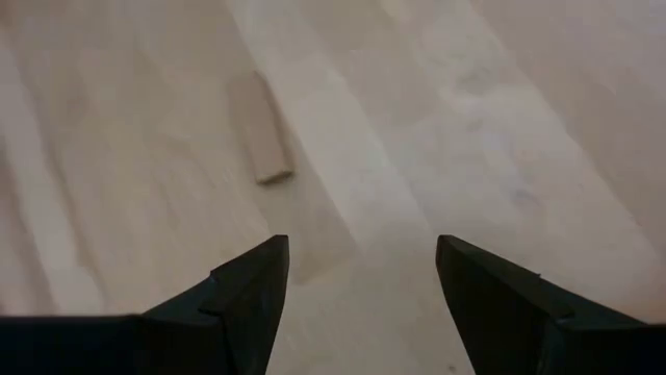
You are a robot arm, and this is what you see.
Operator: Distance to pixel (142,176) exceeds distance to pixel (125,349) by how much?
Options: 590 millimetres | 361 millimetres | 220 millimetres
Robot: 220 millimetres
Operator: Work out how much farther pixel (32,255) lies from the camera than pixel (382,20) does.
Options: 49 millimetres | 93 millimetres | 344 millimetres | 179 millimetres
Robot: 49 millimetres
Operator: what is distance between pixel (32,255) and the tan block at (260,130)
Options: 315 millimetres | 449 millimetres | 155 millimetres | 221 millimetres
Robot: 221 millimetres
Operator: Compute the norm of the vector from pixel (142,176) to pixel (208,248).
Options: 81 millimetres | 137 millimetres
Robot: 81 millimetres
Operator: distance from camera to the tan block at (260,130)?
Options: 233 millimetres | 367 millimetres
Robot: 233 millimetres
